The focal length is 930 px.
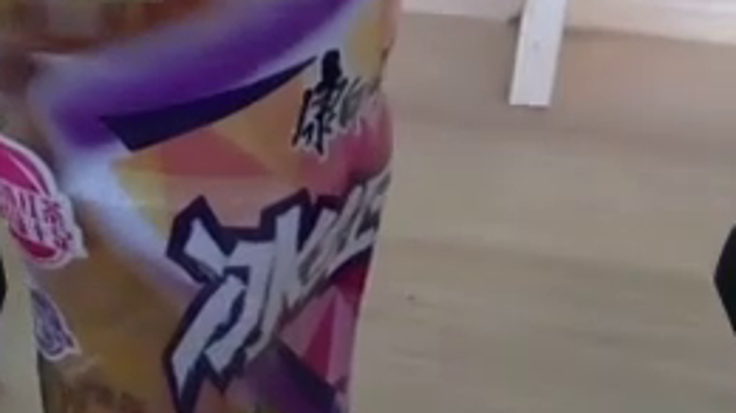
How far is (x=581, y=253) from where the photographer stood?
0.349 metres

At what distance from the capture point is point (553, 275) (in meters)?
0.336

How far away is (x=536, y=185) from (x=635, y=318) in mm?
86

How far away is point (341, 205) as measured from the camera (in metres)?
0.122

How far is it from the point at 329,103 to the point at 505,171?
291 mm

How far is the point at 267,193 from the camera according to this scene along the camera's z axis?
0.366 ft

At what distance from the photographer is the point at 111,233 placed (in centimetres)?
11.1

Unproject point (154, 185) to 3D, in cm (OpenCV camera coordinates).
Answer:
(-2.5, -0.2, 10.6)

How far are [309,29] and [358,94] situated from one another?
1.4 centimetres

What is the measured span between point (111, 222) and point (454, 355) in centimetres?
20.3

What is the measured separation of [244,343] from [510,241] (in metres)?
0.237

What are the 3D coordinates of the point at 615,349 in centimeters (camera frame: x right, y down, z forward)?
(7.9, 4.7, 30.4)

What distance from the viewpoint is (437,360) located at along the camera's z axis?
0.295 m

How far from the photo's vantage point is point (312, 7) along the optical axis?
0.101m

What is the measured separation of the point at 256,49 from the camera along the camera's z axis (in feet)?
0.326

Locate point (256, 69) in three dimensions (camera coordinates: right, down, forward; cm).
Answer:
(-1.2, -1.5, 10.1)

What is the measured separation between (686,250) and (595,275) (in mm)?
41

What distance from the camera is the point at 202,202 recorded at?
0.357 feet
